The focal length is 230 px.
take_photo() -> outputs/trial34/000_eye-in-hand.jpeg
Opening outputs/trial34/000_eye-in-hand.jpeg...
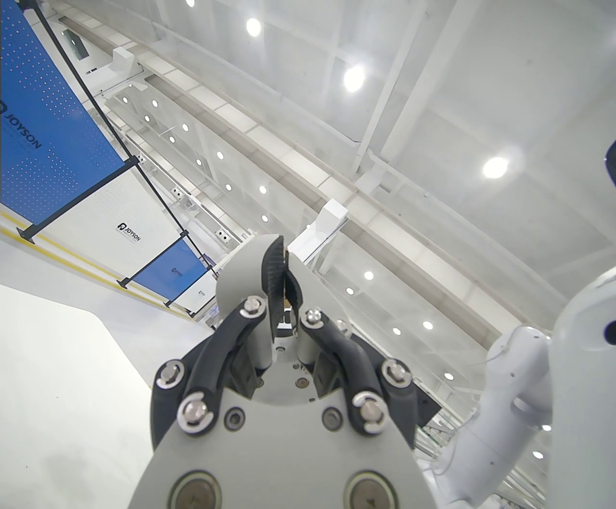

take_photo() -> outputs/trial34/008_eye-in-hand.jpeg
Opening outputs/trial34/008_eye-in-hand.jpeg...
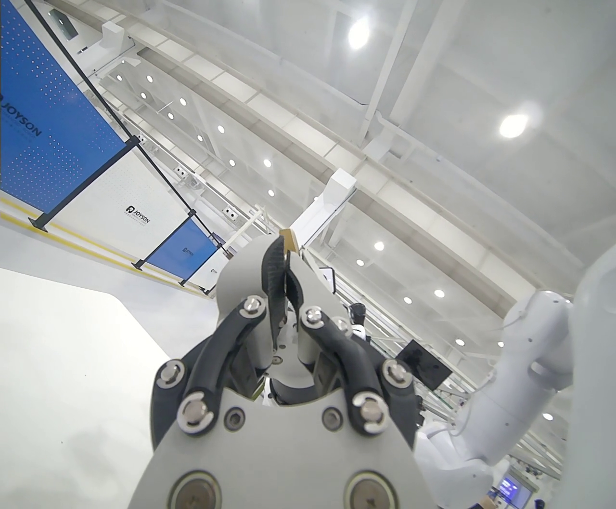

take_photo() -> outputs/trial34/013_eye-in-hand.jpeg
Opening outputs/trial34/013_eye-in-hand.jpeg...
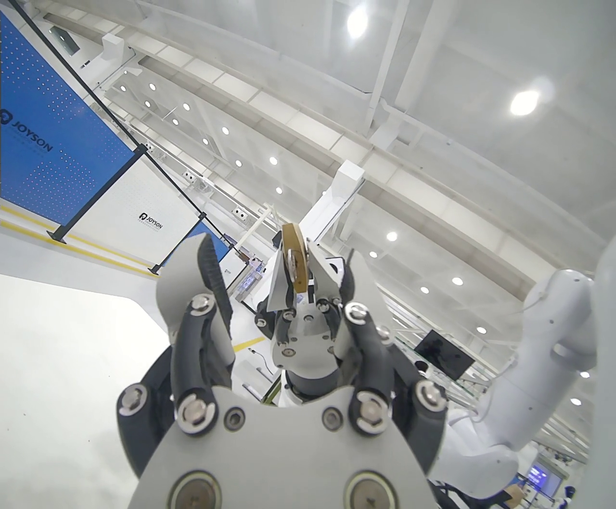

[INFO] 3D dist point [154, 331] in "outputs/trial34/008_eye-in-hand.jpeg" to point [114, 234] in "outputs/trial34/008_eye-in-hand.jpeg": 1.28 m
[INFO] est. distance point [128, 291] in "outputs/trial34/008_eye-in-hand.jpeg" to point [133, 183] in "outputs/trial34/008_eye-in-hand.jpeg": 1.11 m
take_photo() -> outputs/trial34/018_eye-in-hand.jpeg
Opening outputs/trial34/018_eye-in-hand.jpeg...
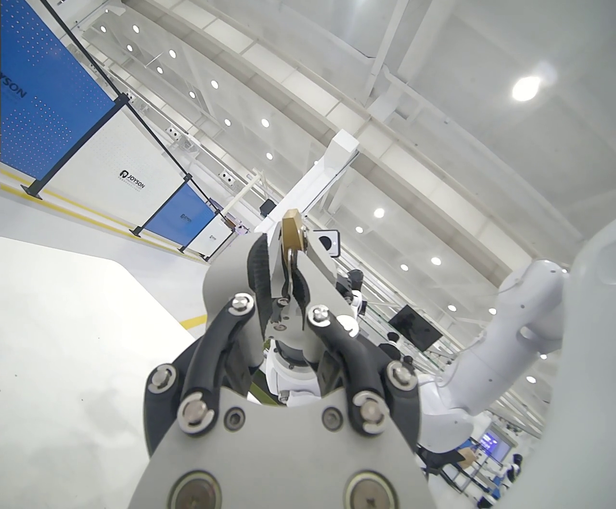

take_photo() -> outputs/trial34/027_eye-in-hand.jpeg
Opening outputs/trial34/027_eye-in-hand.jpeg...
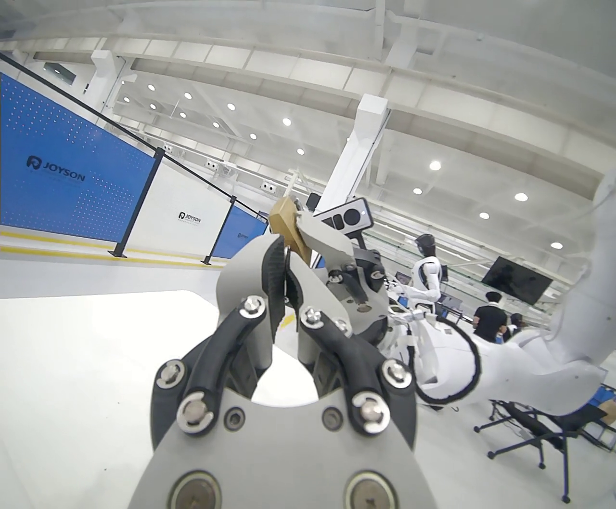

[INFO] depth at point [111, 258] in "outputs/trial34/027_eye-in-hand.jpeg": 2.05 m
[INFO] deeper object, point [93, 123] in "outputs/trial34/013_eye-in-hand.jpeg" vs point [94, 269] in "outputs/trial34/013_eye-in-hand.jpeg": point [94, 269] in "outputs/trial34/013_eye-in-hand.jpeg"
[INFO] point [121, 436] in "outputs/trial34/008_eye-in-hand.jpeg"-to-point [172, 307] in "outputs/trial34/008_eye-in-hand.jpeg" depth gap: 2.61 m
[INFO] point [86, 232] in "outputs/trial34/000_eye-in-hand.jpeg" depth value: 2.19 m
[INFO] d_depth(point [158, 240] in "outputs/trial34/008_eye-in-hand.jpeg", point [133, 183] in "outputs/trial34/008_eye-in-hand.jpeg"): 0.88 m
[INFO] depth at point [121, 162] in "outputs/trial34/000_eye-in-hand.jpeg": 2.01 m
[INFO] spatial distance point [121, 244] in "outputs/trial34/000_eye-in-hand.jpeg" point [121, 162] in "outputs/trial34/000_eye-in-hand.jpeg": 1.04 m
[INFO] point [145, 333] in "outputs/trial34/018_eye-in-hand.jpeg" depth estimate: 0.46 m
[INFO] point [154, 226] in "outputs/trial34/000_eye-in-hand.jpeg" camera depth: 2.82 m
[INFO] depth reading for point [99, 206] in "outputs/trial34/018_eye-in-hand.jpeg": 2.42 m
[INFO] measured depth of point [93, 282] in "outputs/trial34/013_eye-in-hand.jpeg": 1.80 m
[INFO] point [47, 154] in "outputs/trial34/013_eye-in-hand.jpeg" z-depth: 1.50 m
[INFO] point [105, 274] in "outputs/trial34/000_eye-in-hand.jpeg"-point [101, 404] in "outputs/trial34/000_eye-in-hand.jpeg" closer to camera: point [101, 404] in "outputs/trial34/000_eye-in-hand.jpeg"
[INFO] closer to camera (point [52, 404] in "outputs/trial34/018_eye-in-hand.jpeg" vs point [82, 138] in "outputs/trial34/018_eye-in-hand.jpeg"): point [52, 404] in "outputs/trial34/018_eye-in-hand.jpeg"
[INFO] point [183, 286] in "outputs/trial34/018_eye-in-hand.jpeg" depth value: 2.90 m
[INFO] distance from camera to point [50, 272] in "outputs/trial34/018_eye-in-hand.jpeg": 0.37 m
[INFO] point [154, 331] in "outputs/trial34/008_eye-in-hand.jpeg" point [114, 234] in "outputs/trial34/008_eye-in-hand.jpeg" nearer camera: point [154, 331] in "outputs/trial34/008_eye-in-hand.jpeg"
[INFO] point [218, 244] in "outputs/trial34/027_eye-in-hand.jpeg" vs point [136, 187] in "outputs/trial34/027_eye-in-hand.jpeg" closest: point [136, 187] in "outputs/trial34/027_eye-in-hand.jpeg"
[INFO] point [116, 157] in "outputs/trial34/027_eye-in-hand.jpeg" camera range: 1.85 m
